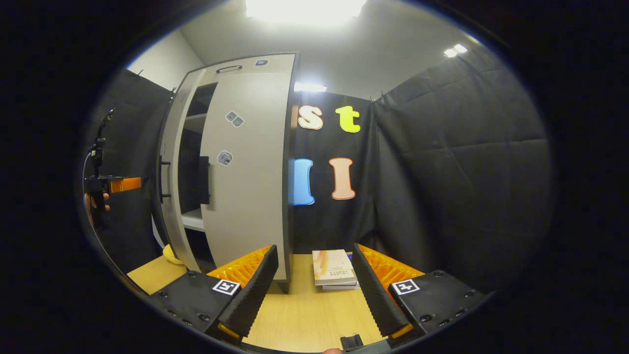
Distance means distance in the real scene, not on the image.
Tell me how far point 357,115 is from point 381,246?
115.9 centimetres

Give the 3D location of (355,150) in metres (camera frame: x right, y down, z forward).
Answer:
(0.312, -0.247, 1.114)

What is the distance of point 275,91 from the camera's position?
1.301 ft

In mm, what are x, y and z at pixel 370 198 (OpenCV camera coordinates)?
(422, 158, 1079)

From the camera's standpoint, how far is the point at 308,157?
101.6cm

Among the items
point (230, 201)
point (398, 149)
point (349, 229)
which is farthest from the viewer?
point (349, 229)

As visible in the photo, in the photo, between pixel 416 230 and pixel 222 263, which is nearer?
pixel 222 263

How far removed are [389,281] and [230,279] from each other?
109 millimetres

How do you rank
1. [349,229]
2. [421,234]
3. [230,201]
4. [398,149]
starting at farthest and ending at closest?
[349,229]
[398,149]
[421,234]
[230,201]

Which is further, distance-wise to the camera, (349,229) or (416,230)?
(349,229)

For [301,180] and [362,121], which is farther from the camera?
[362,121]

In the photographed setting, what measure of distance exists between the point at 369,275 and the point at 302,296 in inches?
24.46

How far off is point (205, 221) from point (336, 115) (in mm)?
1163

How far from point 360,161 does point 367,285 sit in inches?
43.51

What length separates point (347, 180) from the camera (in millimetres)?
1063

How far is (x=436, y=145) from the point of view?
23.14 inches

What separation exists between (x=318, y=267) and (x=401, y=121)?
3.528 feet

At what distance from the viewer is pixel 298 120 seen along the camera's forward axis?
104.0cm

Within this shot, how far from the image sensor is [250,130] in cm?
38.9

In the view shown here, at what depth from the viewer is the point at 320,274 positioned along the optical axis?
0.540 metres

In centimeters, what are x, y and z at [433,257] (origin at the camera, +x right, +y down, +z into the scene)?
(60.8, 44.5, 51.5)

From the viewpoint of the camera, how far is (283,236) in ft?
1.375

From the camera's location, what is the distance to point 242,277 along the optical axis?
0.082 meters
